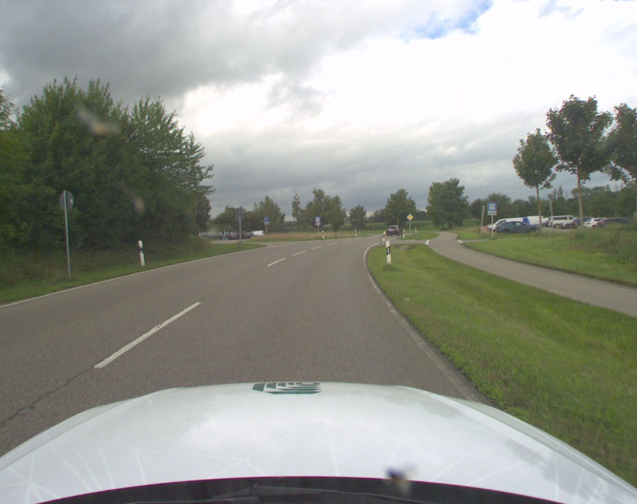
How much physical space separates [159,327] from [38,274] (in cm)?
914

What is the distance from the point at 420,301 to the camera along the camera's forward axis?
8.30 metres

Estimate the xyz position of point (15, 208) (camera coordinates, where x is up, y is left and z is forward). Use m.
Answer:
(1.44, 10.42, 13.13)

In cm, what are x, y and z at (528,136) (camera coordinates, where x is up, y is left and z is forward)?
(774, -1387, 2880)

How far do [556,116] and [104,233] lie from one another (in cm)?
2251

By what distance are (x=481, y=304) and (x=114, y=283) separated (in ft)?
30.2

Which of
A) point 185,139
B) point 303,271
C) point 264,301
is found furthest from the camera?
point 185,139

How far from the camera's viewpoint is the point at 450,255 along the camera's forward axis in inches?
879

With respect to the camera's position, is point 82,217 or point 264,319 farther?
point 82,217

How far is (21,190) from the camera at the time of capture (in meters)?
14.1

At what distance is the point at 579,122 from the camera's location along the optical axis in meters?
21.2

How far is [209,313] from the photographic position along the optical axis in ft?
24.1

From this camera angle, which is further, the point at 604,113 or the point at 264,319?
the point at 604,113

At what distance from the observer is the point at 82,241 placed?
54.7 ft

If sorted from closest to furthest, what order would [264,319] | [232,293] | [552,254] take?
[264,319], [232,293], [552,254]

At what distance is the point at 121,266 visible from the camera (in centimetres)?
1682

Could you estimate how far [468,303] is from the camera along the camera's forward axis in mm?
8639

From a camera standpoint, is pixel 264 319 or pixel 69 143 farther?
pixel 69 143

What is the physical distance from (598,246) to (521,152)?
11.6m

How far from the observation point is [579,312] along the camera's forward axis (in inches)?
300

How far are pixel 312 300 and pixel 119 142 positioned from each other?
15.3 meters

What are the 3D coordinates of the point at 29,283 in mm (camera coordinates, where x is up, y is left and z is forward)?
(-936, 8751, 11707)

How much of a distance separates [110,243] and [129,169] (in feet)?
11.7
